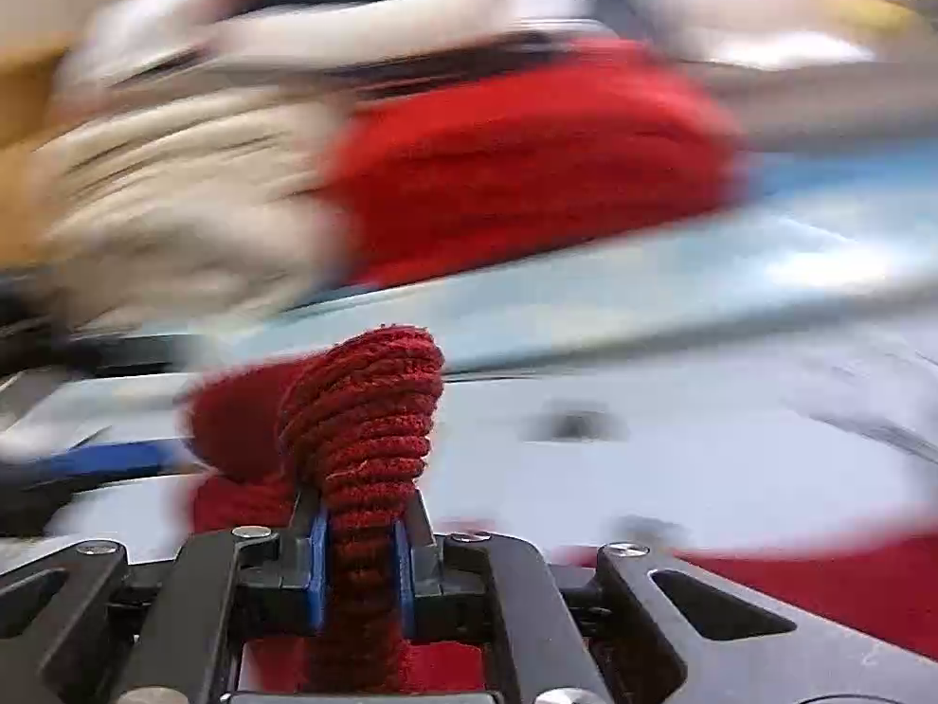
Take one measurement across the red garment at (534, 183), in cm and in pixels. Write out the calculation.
Physical span ≈ 25.8 cm
Edges: (509, 74), (550, 249)
Apparent span = √((550 − 509)² + (249 − 74)²) = 180 px
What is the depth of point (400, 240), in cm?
105.1
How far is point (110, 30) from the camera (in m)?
1.263
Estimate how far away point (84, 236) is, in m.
1.261
